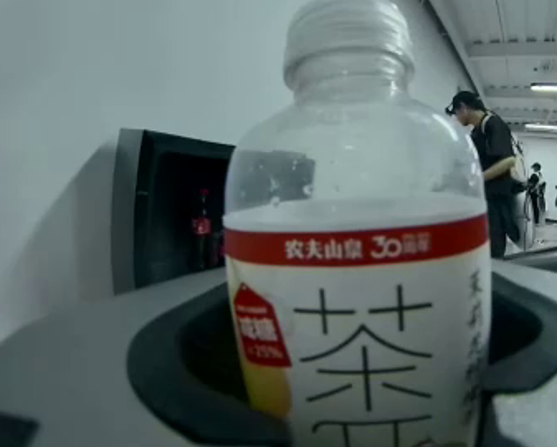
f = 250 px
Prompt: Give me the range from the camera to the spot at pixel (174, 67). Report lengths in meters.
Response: 0.760

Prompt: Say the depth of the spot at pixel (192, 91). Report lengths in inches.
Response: 32.9

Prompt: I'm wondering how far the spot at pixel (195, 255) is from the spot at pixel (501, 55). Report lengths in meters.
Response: 3.539

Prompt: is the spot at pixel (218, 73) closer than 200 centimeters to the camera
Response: Yes.

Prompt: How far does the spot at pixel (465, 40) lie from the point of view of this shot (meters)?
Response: 1.875

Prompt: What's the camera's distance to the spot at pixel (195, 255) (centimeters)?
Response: 81.8

